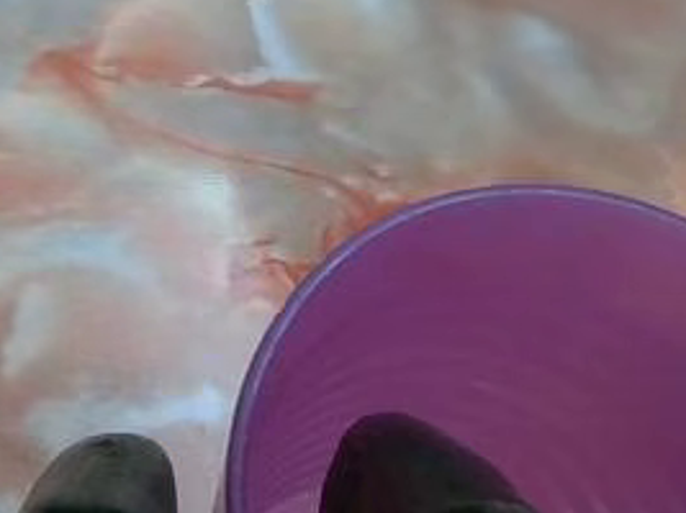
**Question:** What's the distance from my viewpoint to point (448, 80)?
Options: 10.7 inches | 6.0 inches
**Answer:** 10.7 inches

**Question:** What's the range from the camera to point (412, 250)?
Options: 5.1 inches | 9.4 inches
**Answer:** 5.1 inches

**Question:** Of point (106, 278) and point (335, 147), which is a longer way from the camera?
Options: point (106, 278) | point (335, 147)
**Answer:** point (335, 147)

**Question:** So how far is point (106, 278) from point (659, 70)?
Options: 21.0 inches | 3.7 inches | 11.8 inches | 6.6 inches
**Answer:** 6.6 inches

